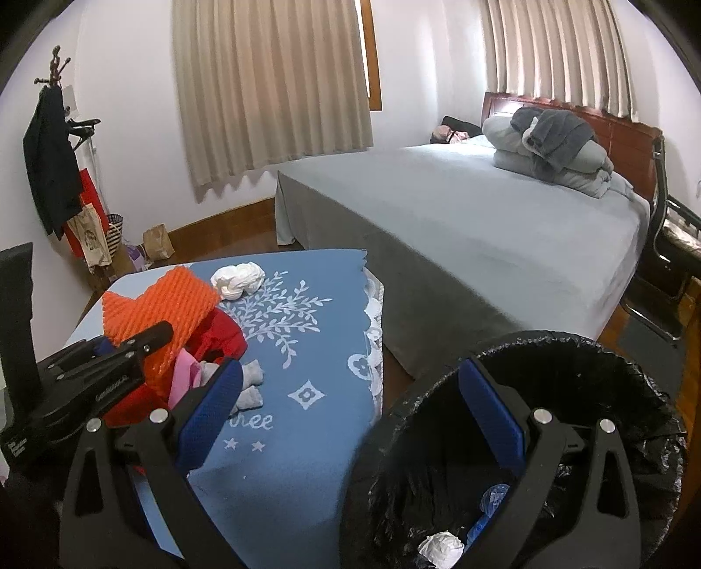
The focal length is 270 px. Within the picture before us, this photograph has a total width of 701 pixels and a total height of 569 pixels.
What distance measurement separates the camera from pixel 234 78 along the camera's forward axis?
1.364 metres

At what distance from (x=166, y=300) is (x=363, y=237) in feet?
2.088

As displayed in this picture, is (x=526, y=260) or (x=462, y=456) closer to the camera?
(x=462, y=456)

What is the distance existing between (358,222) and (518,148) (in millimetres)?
1053

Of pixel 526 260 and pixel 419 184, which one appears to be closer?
pixel 526 260

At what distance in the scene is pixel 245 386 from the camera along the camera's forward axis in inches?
8.58

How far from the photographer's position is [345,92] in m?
1.779

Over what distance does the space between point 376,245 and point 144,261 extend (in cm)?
194.2

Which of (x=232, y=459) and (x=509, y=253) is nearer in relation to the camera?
(x=232, y=459)

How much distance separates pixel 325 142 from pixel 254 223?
87.8 cm

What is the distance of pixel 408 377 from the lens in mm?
811

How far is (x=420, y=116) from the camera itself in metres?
2.285

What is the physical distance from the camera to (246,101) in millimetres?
1510

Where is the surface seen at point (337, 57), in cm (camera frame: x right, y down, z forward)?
(-12.1, -186.5, 157.7)

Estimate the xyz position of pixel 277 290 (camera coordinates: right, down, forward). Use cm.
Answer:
(-10.5, 0.4, 36.8)

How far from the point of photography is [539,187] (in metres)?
0.900

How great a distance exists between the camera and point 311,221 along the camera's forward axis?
3.963 feet

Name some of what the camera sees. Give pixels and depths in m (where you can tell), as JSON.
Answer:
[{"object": "black-lined bin", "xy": [614, 363]}, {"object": "crumpled white tissue", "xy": [239, 279], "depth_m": 0.343}]
